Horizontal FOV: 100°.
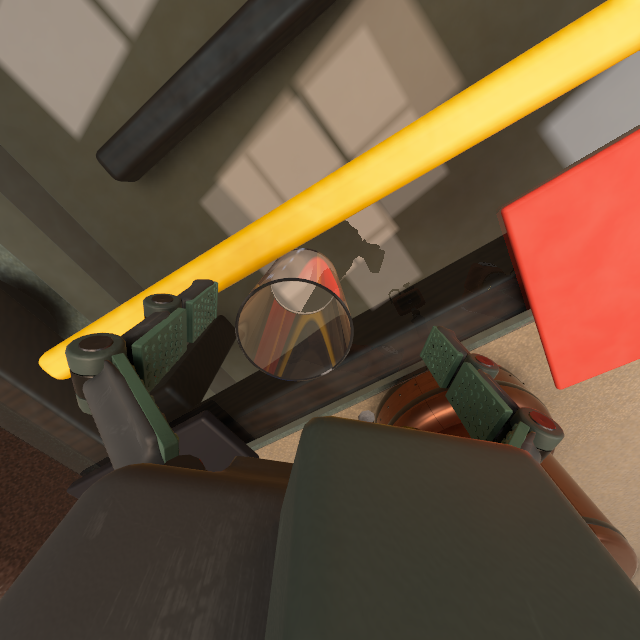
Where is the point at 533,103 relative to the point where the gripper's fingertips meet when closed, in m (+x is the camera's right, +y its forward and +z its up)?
(0.141, 0.008, 0.148)

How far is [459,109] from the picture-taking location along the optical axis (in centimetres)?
18.1

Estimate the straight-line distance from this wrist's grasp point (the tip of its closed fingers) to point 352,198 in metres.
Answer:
0.10

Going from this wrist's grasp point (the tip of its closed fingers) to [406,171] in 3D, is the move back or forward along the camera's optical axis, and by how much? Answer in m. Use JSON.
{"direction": "forward", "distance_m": 0.025}

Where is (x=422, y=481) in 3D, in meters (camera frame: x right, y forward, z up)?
(0.011, 0.027, -0.017)

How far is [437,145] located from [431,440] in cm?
22.1

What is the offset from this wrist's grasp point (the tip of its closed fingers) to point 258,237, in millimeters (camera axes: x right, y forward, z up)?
(-54, 46, 68)

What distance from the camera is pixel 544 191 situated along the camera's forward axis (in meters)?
0.22

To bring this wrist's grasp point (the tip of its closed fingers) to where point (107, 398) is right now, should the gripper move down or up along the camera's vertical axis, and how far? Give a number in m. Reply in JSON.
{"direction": "down", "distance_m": 0.023}

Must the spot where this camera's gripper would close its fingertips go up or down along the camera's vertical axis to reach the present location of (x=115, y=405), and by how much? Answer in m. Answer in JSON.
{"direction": "down", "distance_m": 0.024}

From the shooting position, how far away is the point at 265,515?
4.0 centimetres

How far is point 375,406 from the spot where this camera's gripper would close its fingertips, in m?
0.86

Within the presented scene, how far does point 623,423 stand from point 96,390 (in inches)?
61.12

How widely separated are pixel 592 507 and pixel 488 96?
0.77 metres

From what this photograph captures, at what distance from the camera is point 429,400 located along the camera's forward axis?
0.74 metres

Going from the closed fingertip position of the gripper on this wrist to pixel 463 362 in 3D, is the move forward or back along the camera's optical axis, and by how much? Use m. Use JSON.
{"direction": "back", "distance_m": 0.023}

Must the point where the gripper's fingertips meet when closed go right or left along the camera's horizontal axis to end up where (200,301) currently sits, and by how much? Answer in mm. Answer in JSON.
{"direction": "left", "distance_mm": 67}

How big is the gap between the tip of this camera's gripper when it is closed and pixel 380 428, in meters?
0.14

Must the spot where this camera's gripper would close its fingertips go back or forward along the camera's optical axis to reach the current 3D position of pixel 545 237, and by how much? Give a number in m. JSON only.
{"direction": "forward", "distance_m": 0.065}

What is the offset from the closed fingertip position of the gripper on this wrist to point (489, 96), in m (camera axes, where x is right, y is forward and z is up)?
(0.110, 0.005, 0.150)
